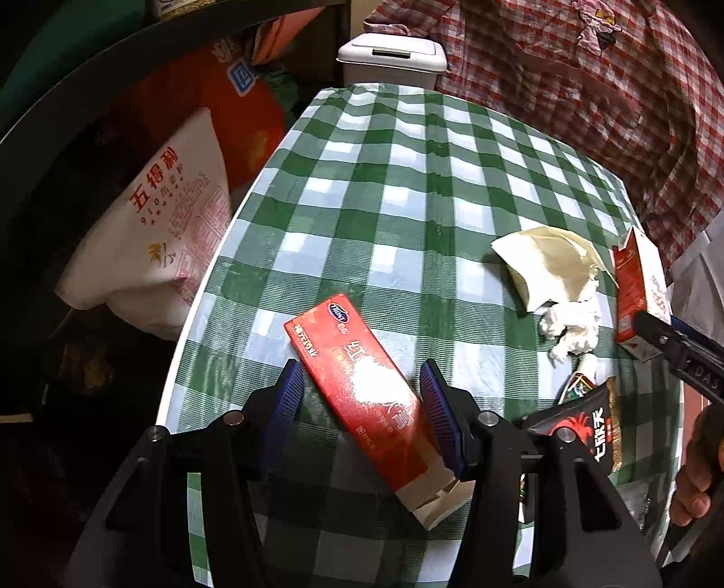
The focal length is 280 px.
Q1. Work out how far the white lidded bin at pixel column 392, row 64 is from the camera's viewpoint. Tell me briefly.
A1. The camera is 13.6 in from the white lidded bin at pixel column 392, row 64.

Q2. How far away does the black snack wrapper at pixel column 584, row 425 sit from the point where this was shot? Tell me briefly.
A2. It's about 4.5 in away.

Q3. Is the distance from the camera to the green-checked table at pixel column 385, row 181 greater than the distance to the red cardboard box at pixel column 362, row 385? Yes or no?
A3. yes

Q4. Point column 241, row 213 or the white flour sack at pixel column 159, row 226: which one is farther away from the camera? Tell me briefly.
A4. That would be the white flour sack at pixel column 159, row 226.

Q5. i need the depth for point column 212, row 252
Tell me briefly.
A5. The camera is 11.8 in from point column 212, row 252.

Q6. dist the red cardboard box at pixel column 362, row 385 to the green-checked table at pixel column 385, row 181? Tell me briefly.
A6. The distance is about 6.2 in.

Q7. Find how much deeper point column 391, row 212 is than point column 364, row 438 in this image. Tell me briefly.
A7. Just about 3.3 in.

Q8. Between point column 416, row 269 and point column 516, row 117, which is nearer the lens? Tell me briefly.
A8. The closer one is point column 416, row 269.

